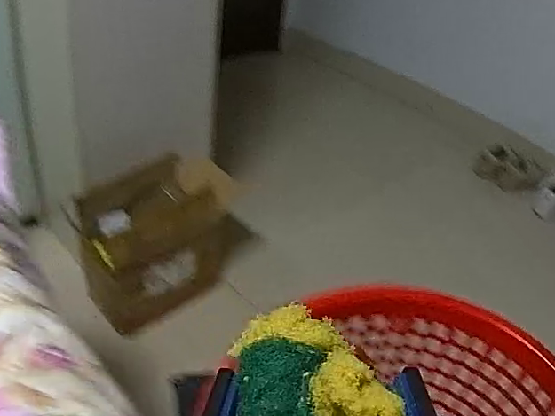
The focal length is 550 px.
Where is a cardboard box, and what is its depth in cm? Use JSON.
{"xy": [153, 230], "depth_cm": 99.1}
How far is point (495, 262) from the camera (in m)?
1.400
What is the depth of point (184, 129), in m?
1.100
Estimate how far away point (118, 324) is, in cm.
104.1
